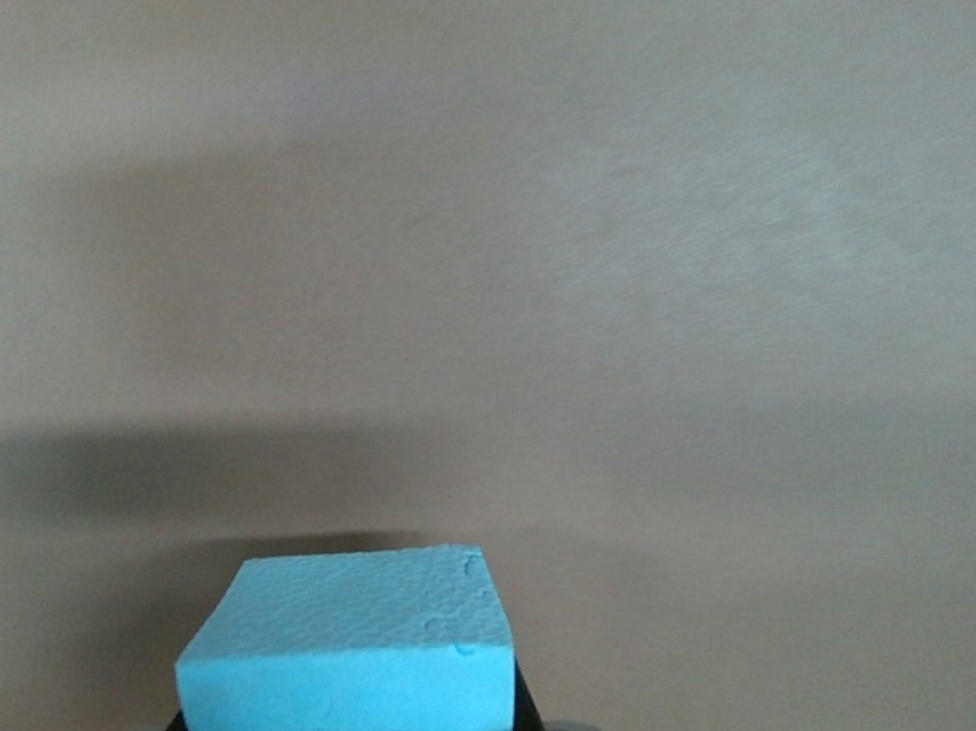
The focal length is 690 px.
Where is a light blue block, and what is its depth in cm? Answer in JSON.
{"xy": [346, 682], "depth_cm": 11.6}
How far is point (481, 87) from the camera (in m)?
0.206
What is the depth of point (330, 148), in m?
0.210
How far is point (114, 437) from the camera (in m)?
0.223
